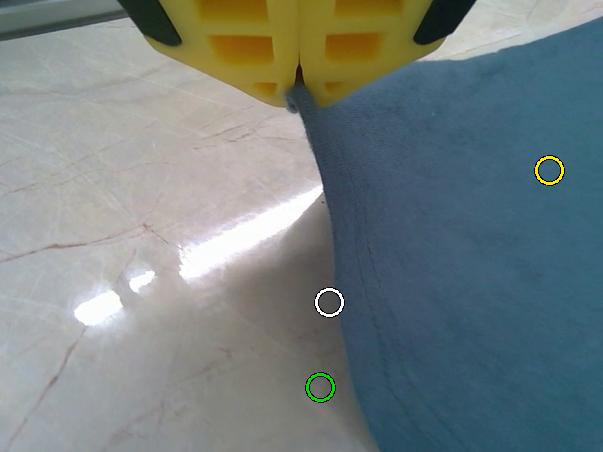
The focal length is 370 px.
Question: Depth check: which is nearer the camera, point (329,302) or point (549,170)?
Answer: point (329,302)

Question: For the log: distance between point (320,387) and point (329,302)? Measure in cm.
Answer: 2.6 cm

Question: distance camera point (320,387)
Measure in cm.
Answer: 10.4 cm

